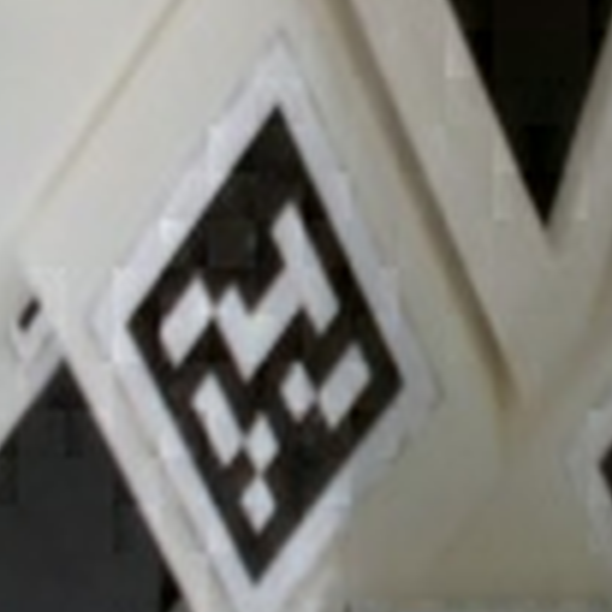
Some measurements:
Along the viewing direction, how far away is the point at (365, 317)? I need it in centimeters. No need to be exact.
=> Close to 9cm.
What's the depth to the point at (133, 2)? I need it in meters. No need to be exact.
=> It's 0.09m away.
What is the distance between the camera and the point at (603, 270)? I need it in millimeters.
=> Around 93mm.
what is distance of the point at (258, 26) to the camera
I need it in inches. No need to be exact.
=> Maybe 3in.
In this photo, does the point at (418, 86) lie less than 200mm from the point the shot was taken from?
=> yes
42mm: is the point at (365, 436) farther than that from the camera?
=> yes
